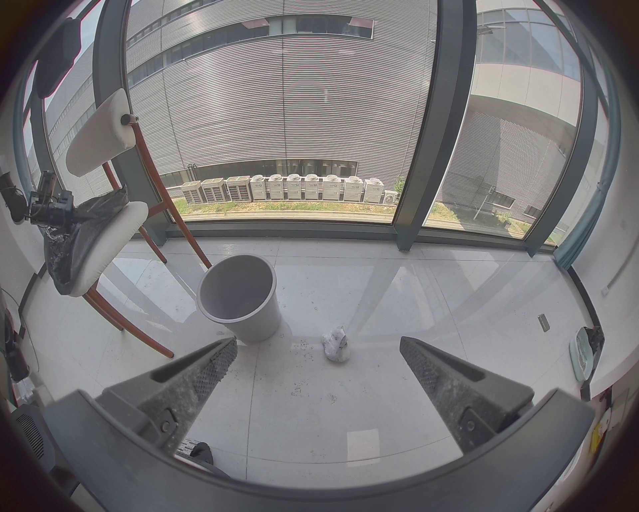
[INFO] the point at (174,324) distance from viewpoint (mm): 524
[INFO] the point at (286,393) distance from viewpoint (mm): 413
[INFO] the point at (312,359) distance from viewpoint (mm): 488
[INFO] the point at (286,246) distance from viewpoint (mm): 827
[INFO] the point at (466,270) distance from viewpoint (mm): 739
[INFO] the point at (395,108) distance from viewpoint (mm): 519
